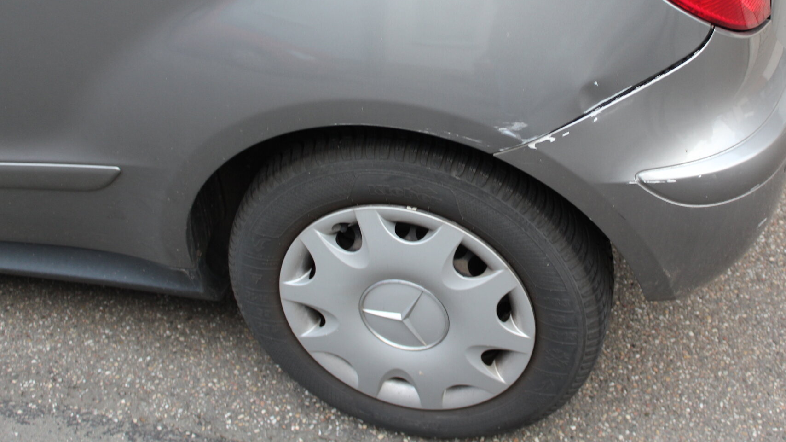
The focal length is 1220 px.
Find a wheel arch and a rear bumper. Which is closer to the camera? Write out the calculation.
Wheel arch: pixel (253, 158), depth ≈ 195.1 cm
Rear bumper: pixel (696, 140), depth ≈ 169.9 cm
Compare the depths: 169.9 < 195.1
Closer to the camera: rear bumper
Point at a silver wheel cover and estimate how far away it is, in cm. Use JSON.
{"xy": [407, 308], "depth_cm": 190.5}
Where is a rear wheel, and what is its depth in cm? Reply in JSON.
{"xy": [420, 282], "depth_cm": 187.2}
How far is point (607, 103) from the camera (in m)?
1.66
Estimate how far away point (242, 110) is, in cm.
174.6
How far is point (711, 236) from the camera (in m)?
1.78
